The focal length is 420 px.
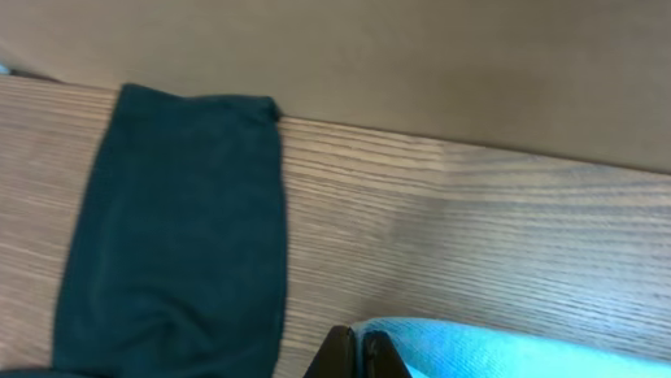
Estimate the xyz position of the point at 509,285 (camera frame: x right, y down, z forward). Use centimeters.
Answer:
(11.4, 6.3, 26.7)

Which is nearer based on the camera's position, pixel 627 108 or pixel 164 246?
pixel 627 108

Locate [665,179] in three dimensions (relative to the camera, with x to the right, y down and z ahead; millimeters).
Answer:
(219, -6, 264)

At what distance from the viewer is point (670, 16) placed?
15.7cm

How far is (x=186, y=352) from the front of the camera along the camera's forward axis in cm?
28.9

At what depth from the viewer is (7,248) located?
1.244ft

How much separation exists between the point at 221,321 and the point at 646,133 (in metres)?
0.295

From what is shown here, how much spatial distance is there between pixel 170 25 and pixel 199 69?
0.166ft

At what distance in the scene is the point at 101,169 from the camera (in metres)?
0.357

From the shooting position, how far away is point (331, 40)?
23.8 centimetres

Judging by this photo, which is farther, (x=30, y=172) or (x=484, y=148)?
(x=30, y=172)

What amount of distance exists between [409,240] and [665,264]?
0.161 m

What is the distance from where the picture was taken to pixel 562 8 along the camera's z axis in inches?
6.65

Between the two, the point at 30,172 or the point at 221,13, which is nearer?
the point at 221,13

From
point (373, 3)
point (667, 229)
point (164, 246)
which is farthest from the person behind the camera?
point (164, 246)

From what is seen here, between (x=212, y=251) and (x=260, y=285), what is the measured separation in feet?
0.148

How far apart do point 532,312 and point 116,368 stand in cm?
28.1

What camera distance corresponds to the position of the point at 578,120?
0.789ft

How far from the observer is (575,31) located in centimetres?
17.9

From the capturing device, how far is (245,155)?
33.6 centimetres

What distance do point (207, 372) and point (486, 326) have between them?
0.186 m

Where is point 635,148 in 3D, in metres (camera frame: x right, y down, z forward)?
(0.188, -0.025, 0.251)

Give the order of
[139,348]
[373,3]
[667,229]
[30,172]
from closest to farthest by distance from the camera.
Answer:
[373,3] → [667,229] → [139,348] → [30,172]
